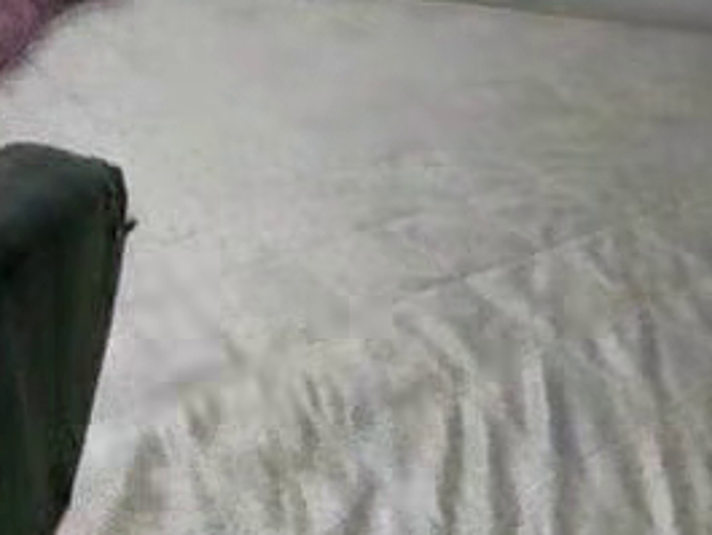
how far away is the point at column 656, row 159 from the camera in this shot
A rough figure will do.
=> 1046 millimetres.
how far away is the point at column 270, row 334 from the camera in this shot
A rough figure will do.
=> 776 millimetres.
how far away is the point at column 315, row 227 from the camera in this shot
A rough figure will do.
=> 897 millimetres.
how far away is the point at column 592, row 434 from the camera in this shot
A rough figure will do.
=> 714 millimetres.
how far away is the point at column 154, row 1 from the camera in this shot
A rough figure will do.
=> 1305 millimetres.
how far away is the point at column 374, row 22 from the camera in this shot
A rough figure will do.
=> 1300 millimetres.
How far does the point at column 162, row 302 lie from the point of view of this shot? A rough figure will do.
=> 798 millimetres.
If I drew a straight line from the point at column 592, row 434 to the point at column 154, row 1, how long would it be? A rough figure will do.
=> 830 millimetres.
